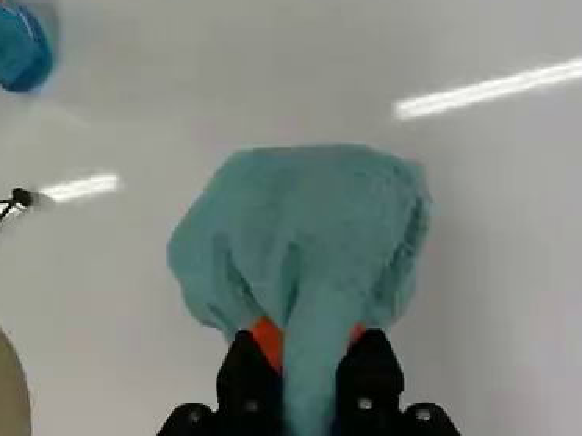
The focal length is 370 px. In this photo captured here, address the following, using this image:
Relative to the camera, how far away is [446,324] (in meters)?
0.291

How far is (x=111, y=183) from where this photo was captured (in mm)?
342

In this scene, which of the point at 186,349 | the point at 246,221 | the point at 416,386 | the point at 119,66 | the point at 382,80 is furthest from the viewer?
the point at 119,66

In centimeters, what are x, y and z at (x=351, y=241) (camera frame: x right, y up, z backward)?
(2.1, -0.8, -12.7)

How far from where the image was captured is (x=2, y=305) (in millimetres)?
333

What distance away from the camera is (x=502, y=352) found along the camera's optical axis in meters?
0.282

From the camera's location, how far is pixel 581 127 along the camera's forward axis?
30.9cm

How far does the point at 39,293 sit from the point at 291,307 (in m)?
0.305

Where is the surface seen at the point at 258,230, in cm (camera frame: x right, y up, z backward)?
(-1.2, -0.5, -13.9)

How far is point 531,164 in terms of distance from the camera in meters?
0.308

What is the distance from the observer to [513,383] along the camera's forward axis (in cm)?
27.7

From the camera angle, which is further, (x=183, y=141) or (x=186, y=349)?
(x=183, y=141)

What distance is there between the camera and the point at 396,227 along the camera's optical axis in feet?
0.455

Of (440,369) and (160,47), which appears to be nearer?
(440,369)

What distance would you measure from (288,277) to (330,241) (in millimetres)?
19

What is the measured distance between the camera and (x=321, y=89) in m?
0.338

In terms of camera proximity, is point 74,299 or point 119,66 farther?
point 119,66

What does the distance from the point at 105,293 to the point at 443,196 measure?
0.983ft

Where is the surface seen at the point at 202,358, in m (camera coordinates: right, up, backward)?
(-0.074, -0.117, -0.304)

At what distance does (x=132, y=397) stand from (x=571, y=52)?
1.547ft

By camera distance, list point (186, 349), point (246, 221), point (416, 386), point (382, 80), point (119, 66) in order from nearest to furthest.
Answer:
point (246, 221) → point (416, 386) → point (186, 349) → point (382, 80) → point (119, 66)

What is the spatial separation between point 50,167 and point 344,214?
0.324 meters

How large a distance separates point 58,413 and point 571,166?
47.6 centimetres
